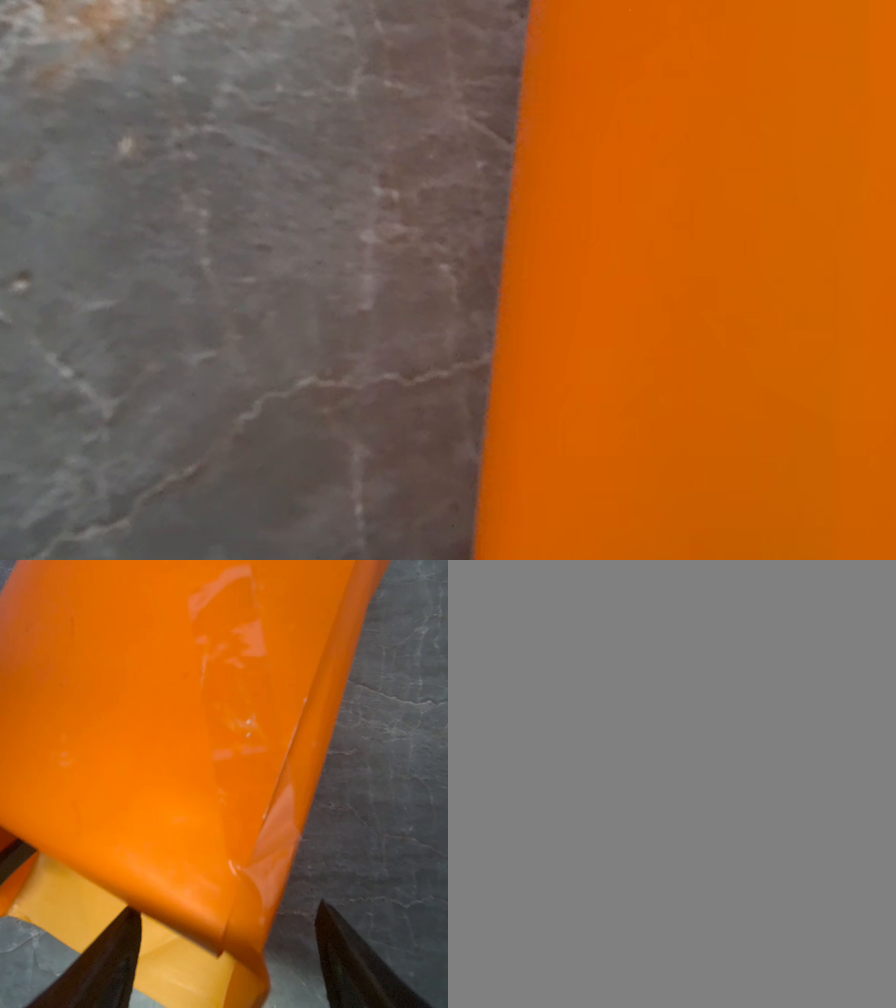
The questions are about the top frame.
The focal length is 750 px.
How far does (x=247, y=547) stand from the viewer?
9.6cm

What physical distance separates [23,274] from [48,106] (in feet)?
0.060

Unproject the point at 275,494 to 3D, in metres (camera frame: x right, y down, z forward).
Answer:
(-0.021, 0.025, 0.097)

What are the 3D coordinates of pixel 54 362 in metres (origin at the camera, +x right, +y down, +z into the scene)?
(-0.045, 0.009, 0.088)

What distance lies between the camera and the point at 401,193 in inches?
3.98

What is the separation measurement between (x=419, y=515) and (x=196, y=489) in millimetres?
29

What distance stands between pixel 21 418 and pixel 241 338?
25 millimetres

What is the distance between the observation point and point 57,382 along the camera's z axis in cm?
8.9

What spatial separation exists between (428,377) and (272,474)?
0.075ft

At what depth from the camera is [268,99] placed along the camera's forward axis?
0.095 m

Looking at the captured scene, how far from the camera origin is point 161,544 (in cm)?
9.3

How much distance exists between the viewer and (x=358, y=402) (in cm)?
10.0

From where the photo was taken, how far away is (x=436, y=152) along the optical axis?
0.337 ft

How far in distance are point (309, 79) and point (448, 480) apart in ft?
0.173

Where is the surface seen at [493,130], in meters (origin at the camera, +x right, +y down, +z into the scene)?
(0.006, -0.020, 0.105)

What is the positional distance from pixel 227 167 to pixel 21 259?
0.025m

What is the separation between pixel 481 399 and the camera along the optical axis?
105mm

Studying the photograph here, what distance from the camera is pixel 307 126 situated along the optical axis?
0.318 ft
